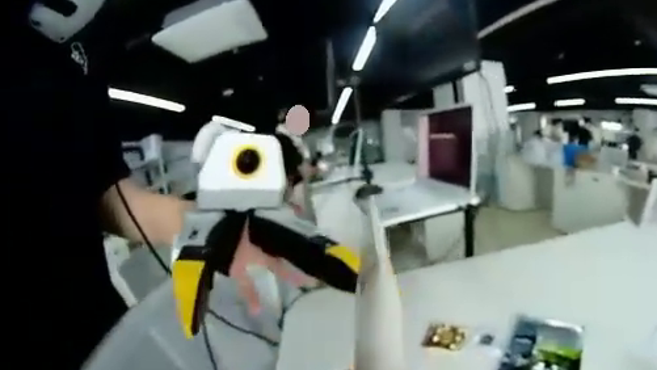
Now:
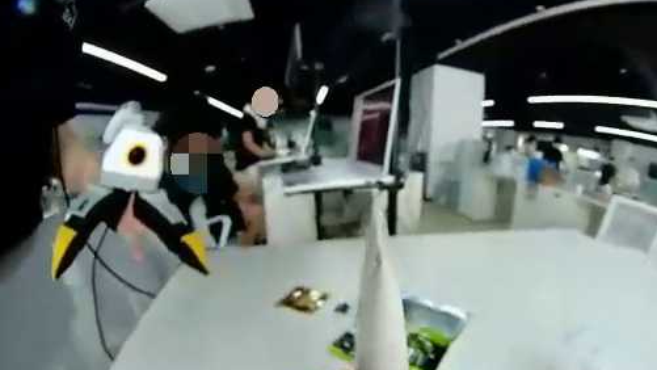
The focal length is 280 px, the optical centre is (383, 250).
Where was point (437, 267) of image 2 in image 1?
[538, 283]
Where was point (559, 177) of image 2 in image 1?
[591, 158]
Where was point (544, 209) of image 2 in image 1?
[585, 194]
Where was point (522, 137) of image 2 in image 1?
[545, 117]
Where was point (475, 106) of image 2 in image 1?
[498, 95]
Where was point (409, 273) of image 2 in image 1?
[519, 294]
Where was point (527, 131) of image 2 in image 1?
[550, 112]
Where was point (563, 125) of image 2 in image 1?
[584, 101]
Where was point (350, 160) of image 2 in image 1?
[421, 179]
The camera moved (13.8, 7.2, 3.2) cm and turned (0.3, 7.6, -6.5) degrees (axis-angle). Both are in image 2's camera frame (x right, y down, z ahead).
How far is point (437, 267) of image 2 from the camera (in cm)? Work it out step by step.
Same point in image 1: (538, 283)
Lens distortion: too large to triangulate
Estimated depth ≈ 51.2 cm
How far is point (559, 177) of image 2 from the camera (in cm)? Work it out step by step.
Same point in image 1: (591, 158)
Lens distortion: too large to triangulate
Estimated depth ≈ 250.3 cm
